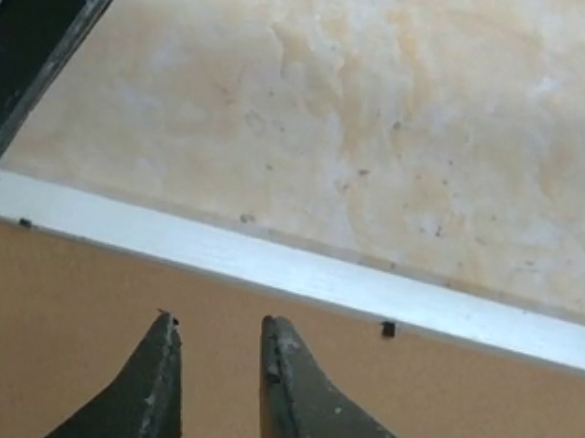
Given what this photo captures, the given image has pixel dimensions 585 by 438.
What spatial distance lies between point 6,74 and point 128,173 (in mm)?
99

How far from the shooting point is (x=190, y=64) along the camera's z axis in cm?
35.5

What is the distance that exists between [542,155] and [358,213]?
0.095 m

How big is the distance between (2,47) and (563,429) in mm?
239

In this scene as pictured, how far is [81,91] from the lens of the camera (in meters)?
0.339

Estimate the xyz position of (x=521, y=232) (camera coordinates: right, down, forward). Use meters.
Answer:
(0.098, 0.006, 0.362)

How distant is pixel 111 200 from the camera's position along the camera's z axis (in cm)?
32.4

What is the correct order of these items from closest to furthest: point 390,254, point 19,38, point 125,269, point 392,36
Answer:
point 19,38 → point 125,269 → point 390,254 → point 392,36

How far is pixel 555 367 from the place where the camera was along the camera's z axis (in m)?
0.318

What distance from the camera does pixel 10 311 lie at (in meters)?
0.283

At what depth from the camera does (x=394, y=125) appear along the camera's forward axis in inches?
14.47

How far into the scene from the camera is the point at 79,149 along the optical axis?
12.95 inches

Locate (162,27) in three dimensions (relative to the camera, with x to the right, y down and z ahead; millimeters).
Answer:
(-58, -85, 359)

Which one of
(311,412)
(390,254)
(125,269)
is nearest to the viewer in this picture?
(311,412)

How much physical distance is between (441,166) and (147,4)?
14.9 centimetres

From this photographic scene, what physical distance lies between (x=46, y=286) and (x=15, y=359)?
0.028 metres

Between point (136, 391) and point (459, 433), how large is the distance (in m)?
0.218

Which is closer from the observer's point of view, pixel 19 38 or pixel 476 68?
pixel 19 38

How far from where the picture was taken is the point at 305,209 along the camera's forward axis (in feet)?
1.124

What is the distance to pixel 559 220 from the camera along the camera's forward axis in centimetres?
36.8

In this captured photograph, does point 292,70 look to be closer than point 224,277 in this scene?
No

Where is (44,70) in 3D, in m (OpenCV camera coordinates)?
(-0.073, -0.043, 0.233)

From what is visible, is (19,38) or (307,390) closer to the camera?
(307,390)
